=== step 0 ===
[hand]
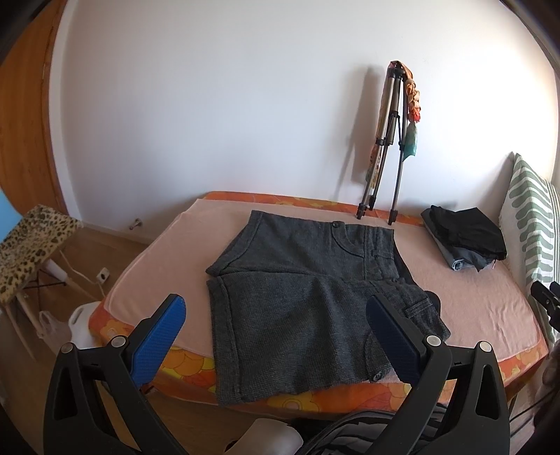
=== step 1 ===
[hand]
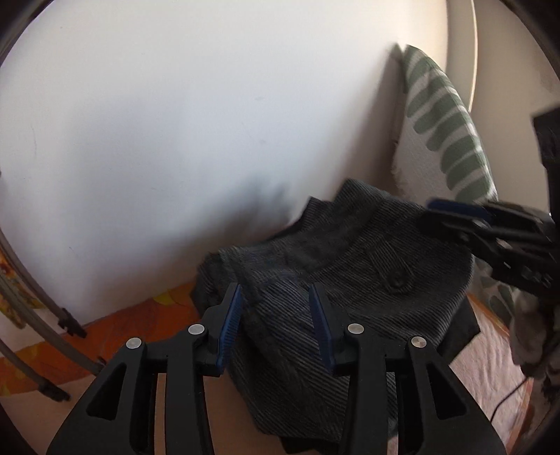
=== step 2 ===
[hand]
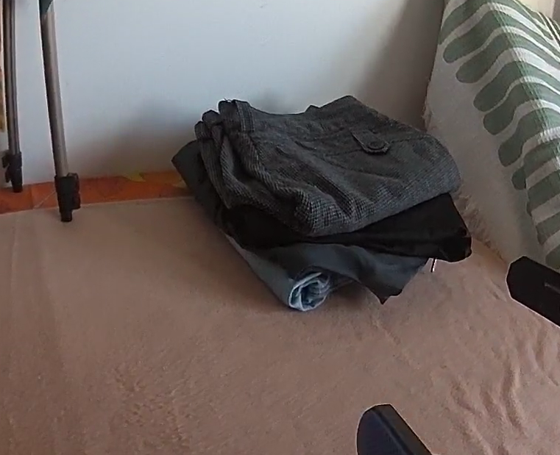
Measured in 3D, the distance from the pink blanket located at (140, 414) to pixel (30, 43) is 42.8 cm.
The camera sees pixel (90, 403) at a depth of 26.7 cm.
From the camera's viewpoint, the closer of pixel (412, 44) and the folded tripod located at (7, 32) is the folded tripod located at (7, 32).
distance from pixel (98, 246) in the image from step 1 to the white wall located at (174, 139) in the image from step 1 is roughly 17.9 cm
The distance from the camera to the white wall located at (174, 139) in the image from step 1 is 22.4 cm.
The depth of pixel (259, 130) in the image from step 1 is 29.3 cm.
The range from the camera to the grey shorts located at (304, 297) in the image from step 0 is 31.9 cm.
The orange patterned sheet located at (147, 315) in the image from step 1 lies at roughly 25.5 cm from the camera.
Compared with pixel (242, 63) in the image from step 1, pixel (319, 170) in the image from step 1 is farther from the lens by 21.3 cm.
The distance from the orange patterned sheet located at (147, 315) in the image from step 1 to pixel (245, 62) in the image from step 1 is 37.9 cm.
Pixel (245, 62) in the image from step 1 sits 21.4 cm from the camera.
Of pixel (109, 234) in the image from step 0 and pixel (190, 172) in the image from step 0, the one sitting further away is pixel (109, 234) in the image from step 0.
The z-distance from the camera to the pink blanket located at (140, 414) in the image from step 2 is 27.0 cm.
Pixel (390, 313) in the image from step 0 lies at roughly 7.9 cm from the camera.
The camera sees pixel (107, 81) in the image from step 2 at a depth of 51.5 cm.
